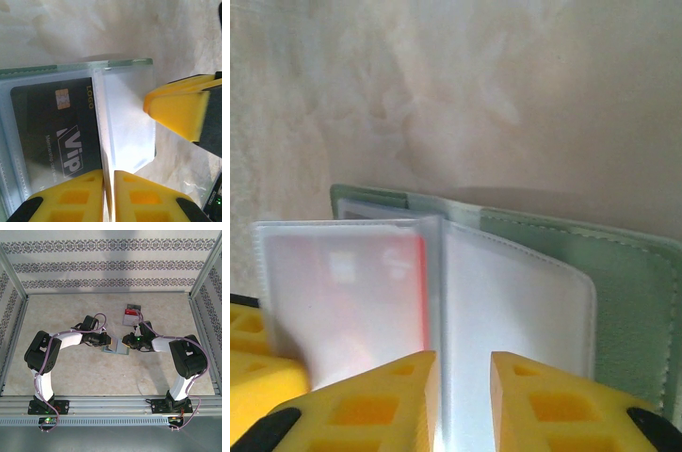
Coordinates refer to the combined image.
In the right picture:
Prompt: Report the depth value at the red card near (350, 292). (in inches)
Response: 4.9 inches.

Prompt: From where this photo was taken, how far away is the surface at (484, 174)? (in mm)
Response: 115 millimeters.

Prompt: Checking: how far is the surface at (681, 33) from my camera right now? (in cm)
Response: 7.0 centimeters.

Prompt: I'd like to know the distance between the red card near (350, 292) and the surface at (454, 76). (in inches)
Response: 3.1 inches.

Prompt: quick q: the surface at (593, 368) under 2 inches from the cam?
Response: No.

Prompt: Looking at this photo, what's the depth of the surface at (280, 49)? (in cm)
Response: 23.2 centimeters.

